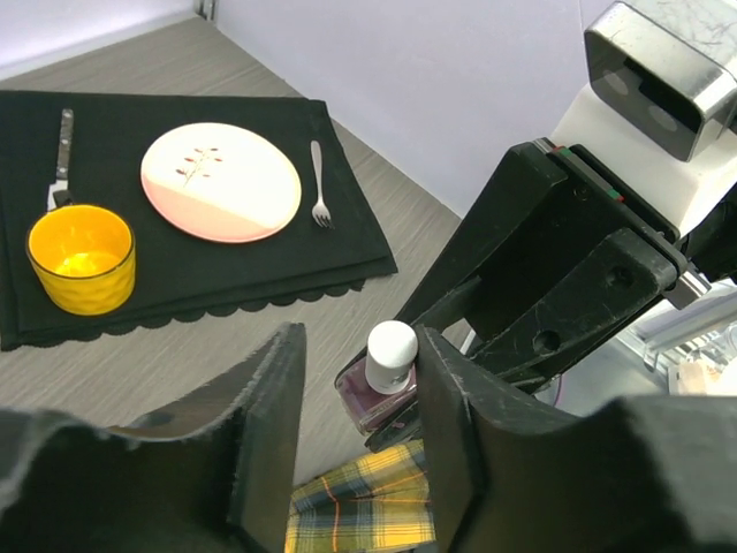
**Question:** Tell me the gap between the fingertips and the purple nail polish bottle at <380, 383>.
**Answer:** 1.8 centimetres

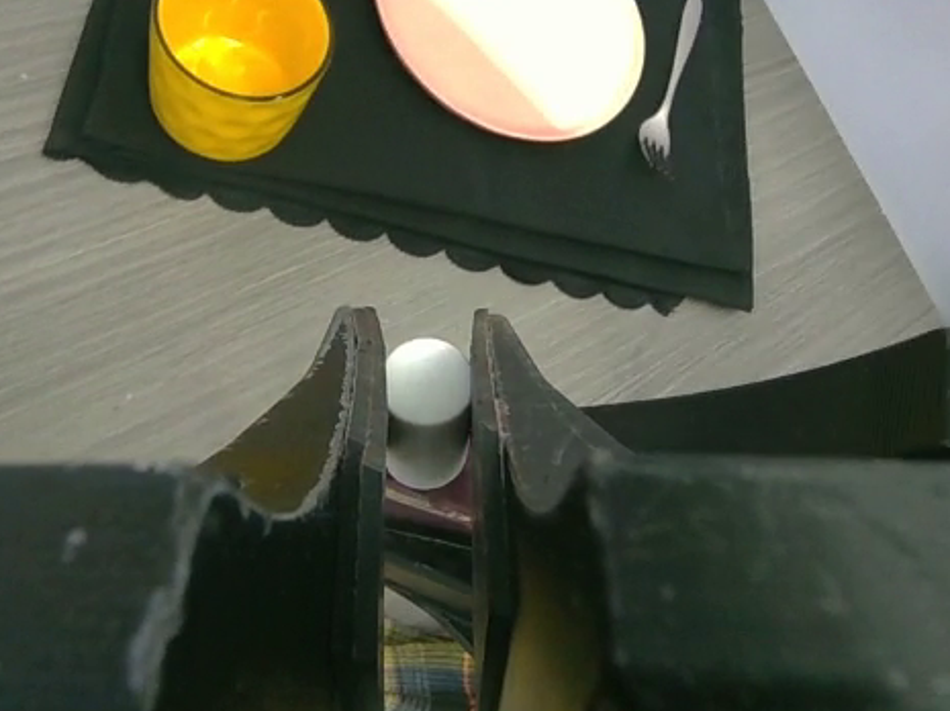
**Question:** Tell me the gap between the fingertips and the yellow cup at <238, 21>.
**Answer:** 35.3 centimetres

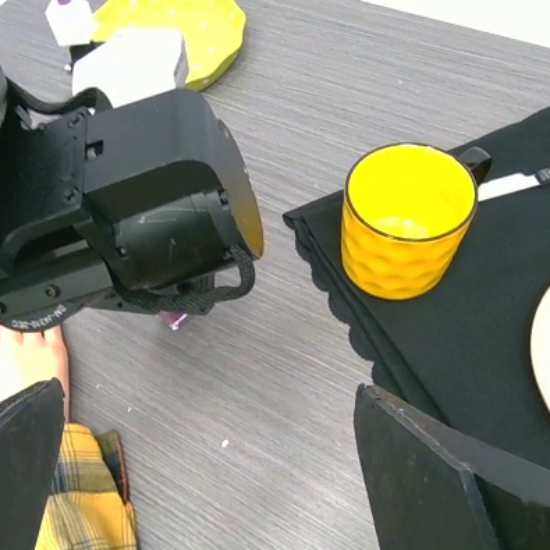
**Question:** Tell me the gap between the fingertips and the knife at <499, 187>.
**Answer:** 42.1 centimetres

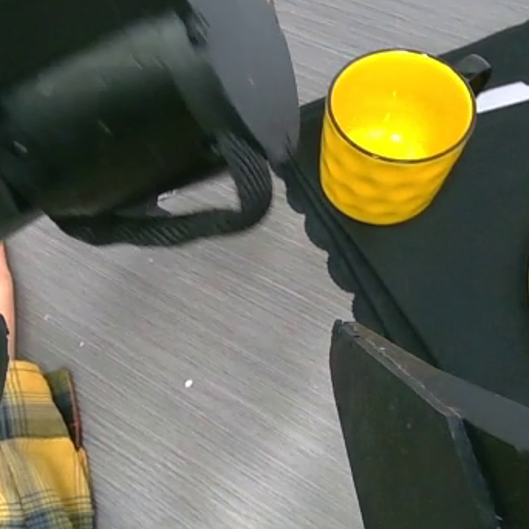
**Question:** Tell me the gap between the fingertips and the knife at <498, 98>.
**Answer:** 42.1 centimetres

